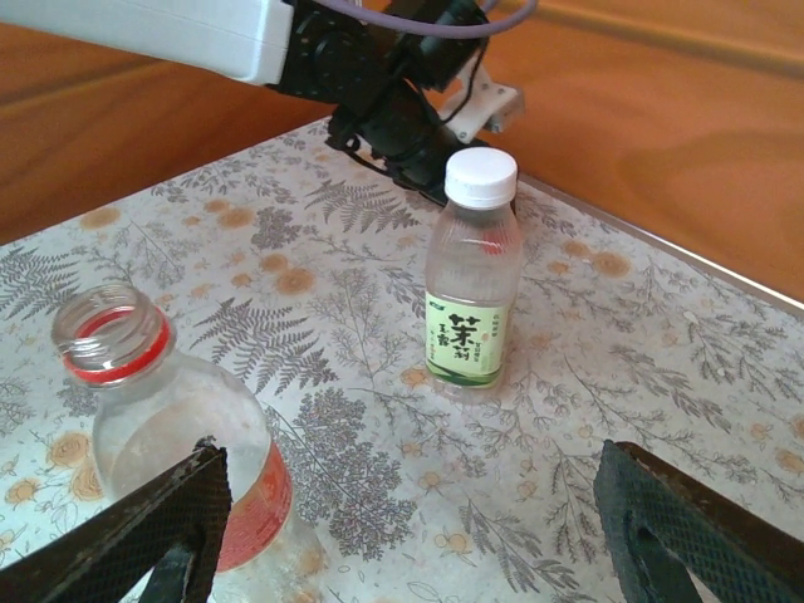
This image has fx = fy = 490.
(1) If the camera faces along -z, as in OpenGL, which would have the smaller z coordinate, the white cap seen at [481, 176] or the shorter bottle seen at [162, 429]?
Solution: The white cap.
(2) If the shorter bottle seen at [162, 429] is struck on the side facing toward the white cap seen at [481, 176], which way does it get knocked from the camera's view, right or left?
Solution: Left.
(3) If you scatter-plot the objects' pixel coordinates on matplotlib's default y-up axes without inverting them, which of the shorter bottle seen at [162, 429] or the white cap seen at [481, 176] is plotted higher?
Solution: The shorter bottle.
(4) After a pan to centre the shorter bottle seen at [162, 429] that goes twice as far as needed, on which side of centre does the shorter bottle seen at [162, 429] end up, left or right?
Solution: Right.
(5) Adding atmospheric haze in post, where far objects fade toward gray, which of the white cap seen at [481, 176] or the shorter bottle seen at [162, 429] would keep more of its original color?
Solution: The shorter bottle.
